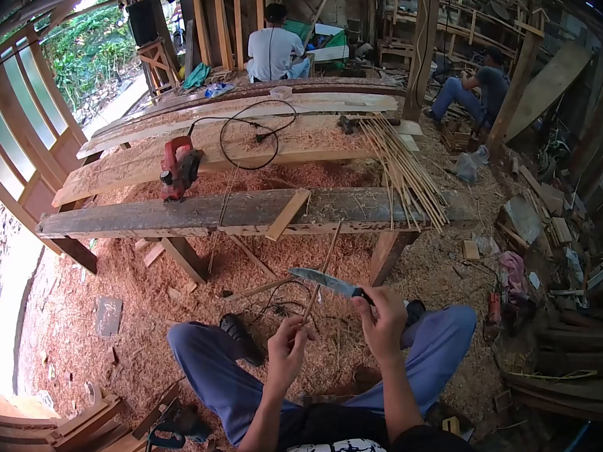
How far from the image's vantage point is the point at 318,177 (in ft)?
4.314

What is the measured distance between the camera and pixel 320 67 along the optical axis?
244.4cm

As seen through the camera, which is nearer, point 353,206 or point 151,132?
point 353,206

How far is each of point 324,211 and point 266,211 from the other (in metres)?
0.160

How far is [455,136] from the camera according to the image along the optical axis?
65.56 inches

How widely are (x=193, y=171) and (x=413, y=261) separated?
1064 mm

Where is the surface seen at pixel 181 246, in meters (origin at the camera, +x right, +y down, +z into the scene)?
(-0.481, 0.083, 0.883)

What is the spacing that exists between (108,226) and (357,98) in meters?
1.236

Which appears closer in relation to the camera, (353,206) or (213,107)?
(353,206)

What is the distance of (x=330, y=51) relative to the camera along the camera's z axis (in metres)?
2.154

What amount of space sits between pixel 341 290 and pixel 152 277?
118.0 cm

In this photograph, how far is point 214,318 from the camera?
1.017 metres

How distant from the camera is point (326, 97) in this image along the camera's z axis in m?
1.038

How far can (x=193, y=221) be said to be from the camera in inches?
26.22

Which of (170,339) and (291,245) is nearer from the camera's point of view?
(170,339)

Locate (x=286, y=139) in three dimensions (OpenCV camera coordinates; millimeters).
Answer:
(-55, -328, 868)

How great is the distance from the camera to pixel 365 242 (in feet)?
3.626

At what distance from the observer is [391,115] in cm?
197.0

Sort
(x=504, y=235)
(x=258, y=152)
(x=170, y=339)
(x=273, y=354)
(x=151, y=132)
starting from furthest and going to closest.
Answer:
(x=504, y=235)
(x=151, y=132)
(x=258, y=152)
(x=170, y=339)
(x=273, y=354)

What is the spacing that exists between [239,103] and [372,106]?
0.643 meters

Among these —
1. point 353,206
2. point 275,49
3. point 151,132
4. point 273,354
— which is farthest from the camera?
point 275,49

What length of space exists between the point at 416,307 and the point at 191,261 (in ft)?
3.314

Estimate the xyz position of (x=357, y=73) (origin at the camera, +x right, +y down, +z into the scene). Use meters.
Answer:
(0.587, -1.607, 2.116)
